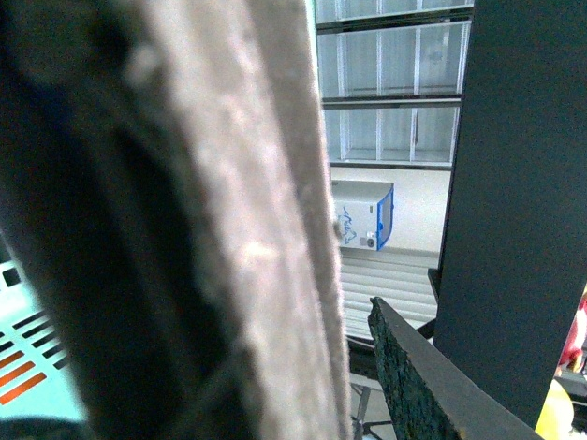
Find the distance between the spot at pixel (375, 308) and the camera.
Depth: 9.9 cm.
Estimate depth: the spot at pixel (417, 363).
Roughly 7.4 cm.
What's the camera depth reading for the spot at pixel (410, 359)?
Estimated at 7.5 cm.
